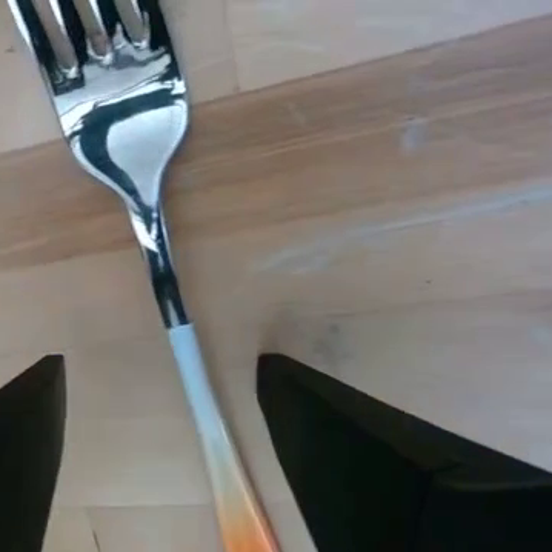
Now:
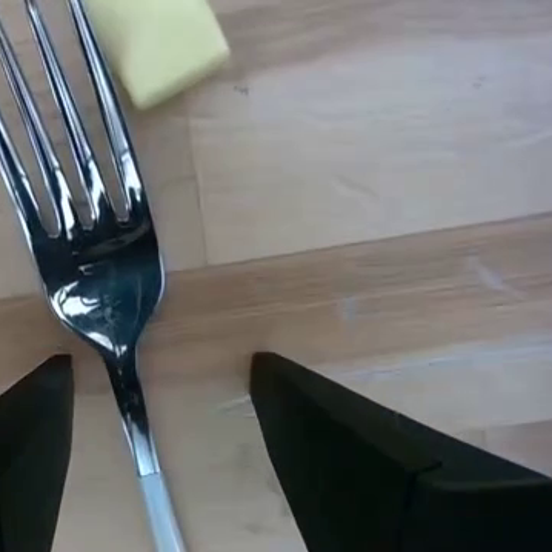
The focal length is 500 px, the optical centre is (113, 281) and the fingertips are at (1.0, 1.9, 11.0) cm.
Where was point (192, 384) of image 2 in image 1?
[230, 234]
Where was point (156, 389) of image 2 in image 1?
[187, 241]
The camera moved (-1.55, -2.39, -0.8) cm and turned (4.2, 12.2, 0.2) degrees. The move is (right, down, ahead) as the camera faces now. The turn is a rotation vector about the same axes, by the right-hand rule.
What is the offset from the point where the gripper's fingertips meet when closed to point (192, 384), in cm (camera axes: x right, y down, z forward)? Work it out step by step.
Same point in image 1: (230, 234)
Lens distortion: small
Without the rotation = (230, 234) rotated by (-4.2, -12.2, -0.2) degrees = (121, 271)
Parallax in y = 271 - 384 = -113 px
Pixels from centre = 271 - 281 = -10 px
Depth = (focal length · move down - pixels from centre · move ahead) / parallax = (500 · (-2.39) - (-10) · (-0.8)) / (-113) = (-1195 - 8) / (-113) = -1203 / (-113) = 10.6 cm
Right of the camera = (x - centre x) · depth / focal length = (192 - 113) · 10.6 / 500 = 1.7 cm
Down from the camera = (y - centre y) · depth / focal length = (384 - 281) · 10.6 / 500 = 2.2 cm
Offset = (right, down, depth) - fingertips = (1.7, 2.2, 10.6) - (1.0, 1.9, 11.0) = (0.7, 0.3, -0.4) cm
Between the fingers? yes
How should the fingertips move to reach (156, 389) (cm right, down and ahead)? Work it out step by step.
Same point in image 1: (187, 241)
Lens distortion: small
Without the rotation = (187, 241) rotated by (-4.2, -12.2, -0.2) degrees = (80, 278)
Parallax in y = 278 - 389 = -111 px
Pixels from centre = 278 - 281 = -3 px
Depth = (focal length · move down - pixels from centre · move ahead) / parallax = (500 · (-2.39) - (-3) · (-0.8)) / (-111) = (-1195 - 2.4) / (-111) = -1197.4 / (-111) = 10.8 cm
Right of the camera = (x - centre x) · depth / focal length = (156 - 113) · 10.8 / 500 = 0.9 cm
Down from the camera = (y - centre y) · depth / focal length = (389 - 281) · 10.8 / 500 = 2.3 cm
Offset = (right, down, depth) - fingertips = (0.9, 2.3, 10.8) - (1.0, 1.9, 11.0) = (-0.1, 0.4, -0.2) cm
Between the fingers? yes
